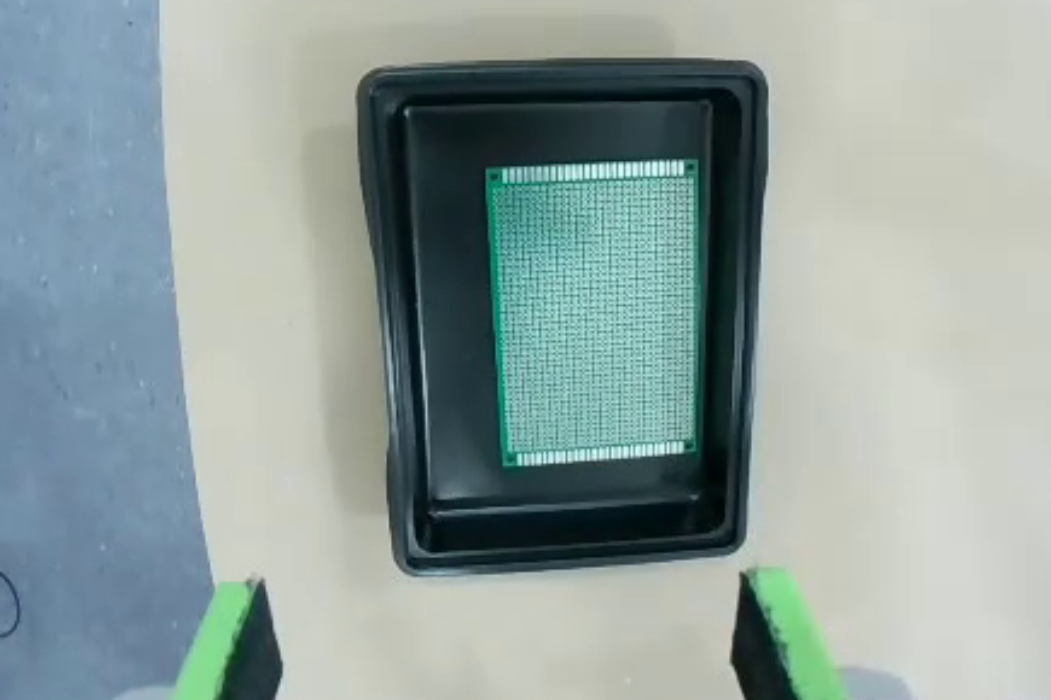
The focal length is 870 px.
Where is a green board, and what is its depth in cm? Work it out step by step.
Pixel: (597, 315)
Edge pixels: (592, 162), (606, 458)
Size in pixels = √((606 - 592)² + (458 - 162)²) = 296 px
Real size ≈ 11.8 cm
Distance = focal length × real size / size in pixels = 870 × 11.8 / 296 = 34.7 cm
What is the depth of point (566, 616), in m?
0.372
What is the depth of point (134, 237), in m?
1.167
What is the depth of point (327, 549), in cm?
35.4
